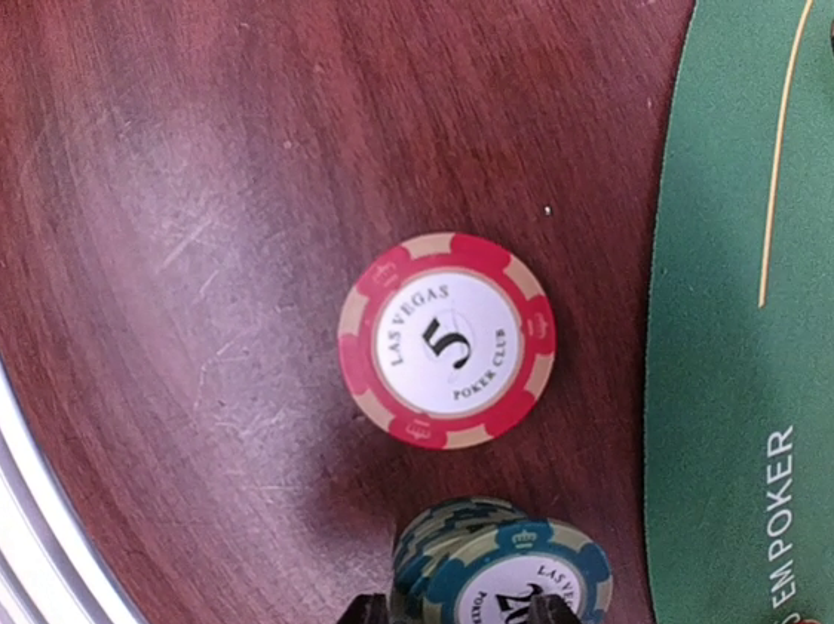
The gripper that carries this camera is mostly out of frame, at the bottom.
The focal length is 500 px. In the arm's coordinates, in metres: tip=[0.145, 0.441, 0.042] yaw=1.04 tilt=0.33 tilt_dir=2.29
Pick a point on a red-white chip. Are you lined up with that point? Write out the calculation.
Red-white chip: at (447, 337)
Going straight down, the gripper lands at: (457, 621)
Offset right in the image ≈ 0.000 m
Offset up in the image ≈ 0.058 m
Image right, in the arm's axes = (cos(yaw), sin(yaw)) = (cos(1.04), sin(1.04)) = (0.506, 0.862)
Image up, in the arm's axes = (-sin(yaw), cos(yaw)) = (-0.862, 0.506)
Move = offset right * image right + offset up * image up = 0.000 * (0.506, 0.862) + 0.058 * (-0.862, 0.506) = (-0.050, 0.029) m
Target = tip + move = (0.145, 0.441) + (-0.050, 0.029) = (0.095, 0.470) m
Length of the move = sqrt((-0.050)^2 + 0.029^2) = 0.058 m
Lined up (within 0.02 m)? 0.058 >= 0.02, so no
